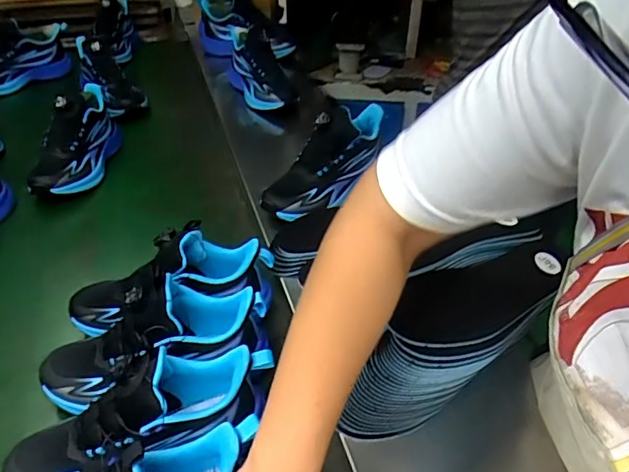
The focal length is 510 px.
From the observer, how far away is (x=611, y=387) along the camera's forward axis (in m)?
0.250

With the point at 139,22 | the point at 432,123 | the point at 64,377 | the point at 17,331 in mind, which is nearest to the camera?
the point at 432,123

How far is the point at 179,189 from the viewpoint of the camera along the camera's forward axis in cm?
82.0

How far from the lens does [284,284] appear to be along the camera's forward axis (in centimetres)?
68.7

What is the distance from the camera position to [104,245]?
81.5cm

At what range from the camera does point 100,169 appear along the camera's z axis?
86.2cm

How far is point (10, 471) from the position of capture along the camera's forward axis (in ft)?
1.495

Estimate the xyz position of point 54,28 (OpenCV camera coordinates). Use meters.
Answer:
(-0.577, -0.461, 1.130)

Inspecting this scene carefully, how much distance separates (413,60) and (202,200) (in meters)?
1.051

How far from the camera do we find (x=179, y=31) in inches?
55.32

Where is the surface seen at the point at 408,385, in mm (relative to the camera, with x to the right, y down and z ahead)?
(86, 136, 463)

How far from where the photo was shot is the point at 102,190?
85.4cm

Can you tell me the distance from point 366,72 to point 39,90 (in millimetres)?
861

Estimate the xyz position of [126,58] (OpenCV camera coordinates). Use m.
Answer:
(-0.464, -0.439, 1.258)

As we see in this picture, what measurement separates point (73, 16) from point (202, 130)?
26.17 inches

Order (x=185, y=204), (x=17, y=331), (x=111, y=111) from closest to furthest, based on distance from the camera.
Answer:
(x=17, y=331) → (x=185, y=204) → (x=111, y=111)

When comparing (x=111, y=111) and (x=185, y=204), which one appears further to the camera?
(x=111, y=111)

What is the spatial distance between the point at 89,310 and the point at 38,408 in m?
0.116

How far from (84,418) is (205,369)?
0.387 ft

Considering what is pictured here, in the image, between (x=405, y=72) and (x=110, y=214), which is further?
(x=405, y=72)

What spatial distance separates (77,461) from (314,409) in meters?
0.260

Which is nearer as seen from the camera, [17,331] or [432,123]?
[432,123]

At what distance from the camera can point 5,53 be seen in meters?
1.061
